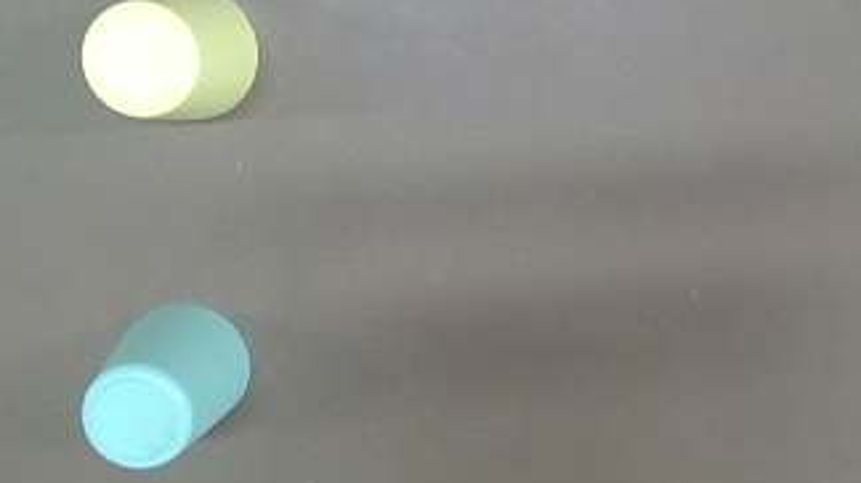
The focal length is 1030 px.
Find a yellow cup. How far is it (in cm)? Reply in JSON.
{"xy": [168, 54], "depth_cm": 49.4}
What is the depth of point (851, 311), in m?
0.601
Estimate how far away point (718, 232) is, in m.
0.594
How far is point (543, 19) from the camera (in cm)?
57.6
